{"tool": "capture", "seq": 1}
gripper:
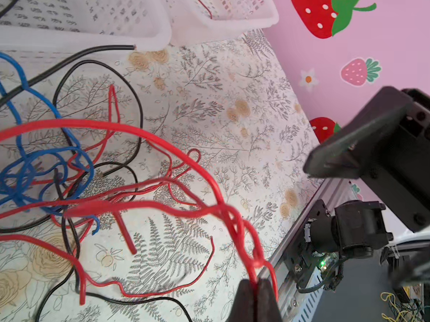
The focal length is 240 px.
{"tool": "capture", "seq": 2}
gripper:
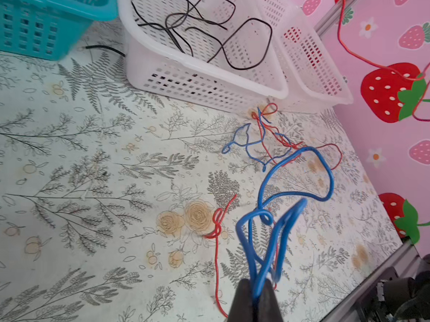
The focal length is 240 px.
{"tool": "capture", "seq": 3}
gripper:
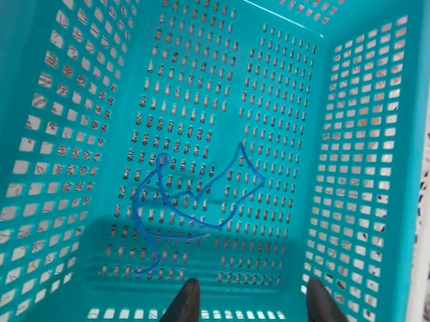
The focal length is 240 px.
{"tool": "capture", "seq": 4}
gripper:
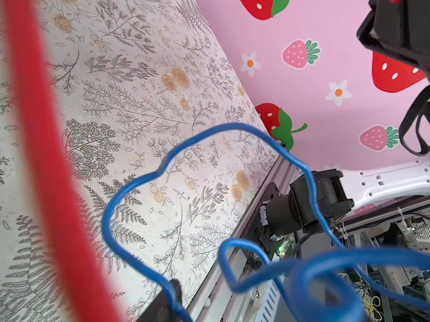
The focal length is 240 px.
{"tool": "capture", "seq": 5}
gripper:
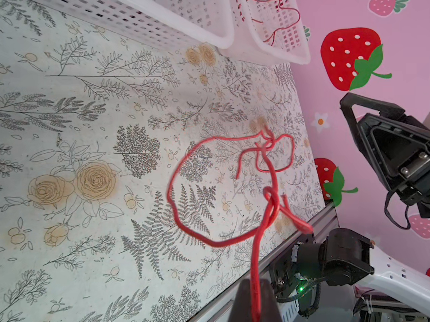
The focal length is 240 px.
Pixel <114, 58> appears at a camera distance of 328 mm.
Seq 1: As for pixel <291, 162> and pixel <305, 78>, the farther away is pixel <305, 78>.
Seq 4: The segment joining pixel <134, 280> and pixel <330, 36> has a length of 611 mm.
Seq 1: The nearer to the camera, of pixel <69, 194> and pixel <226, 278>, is pixel <69, 194>.
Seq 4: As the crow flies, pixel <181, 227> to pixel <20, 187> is 156 mm.
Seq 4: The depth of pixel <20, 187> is 214 mm.
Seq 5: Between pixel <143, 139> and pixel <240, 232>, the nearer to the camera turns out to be pixel <143, 139>.
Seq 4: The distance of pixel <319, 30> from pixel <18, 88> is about 584 mm.
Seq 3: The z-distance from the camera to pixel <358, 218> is 193 mm.
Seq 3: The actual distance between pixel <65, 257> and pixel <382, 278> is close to 229 mm.
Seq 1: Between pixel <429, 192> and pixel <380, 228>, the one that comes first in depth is pixel <429, 192>.
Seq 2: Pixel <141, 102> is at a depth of 363 mm.
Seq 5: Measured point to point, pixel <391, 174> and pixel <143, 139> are 290 mm apart.
